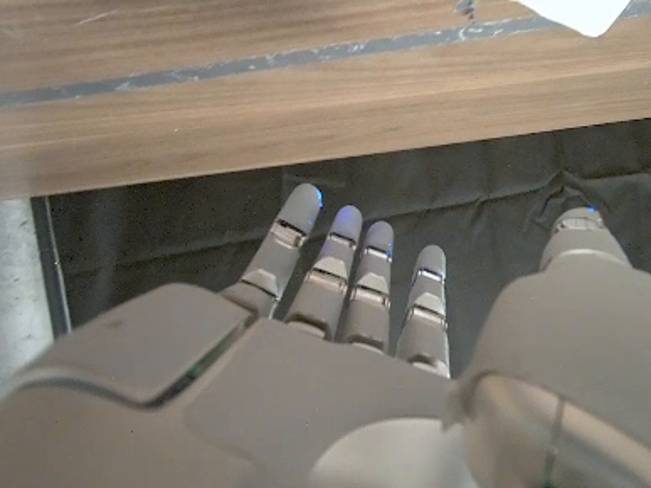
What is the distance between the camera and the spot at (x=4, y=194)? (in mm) roughly 563 millimeters
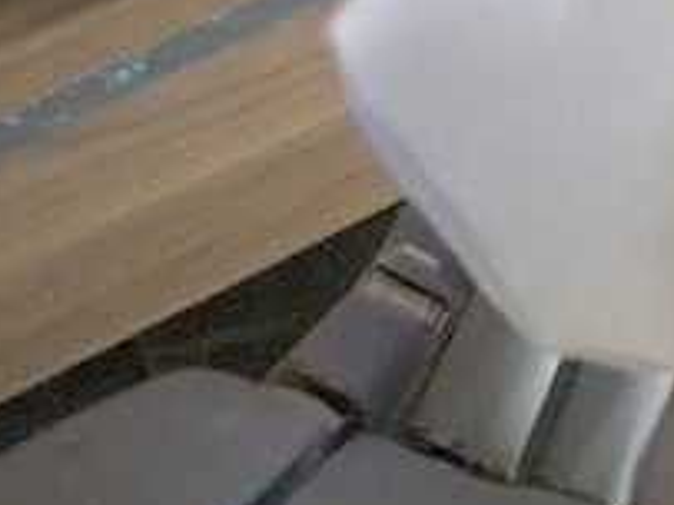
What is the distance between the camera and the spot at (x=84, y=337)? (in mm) roughly 459 millimeters
